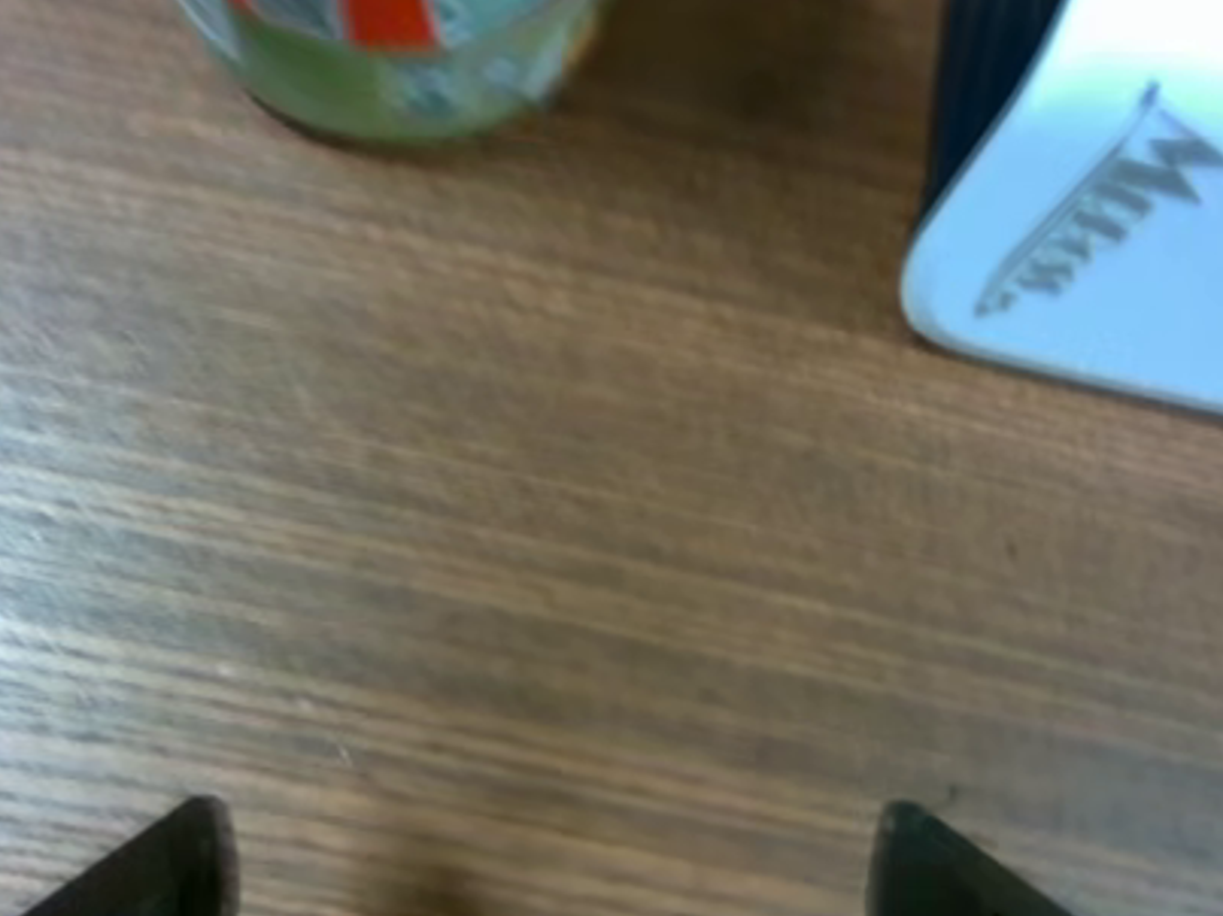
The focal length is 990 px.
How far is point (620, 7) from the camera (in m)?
0.158
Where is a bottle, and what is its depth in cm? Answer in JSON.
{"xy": [396, 43], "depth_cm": 12.1}
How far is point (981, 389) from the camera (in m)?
0.149
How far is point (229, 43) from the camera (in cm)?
13.1
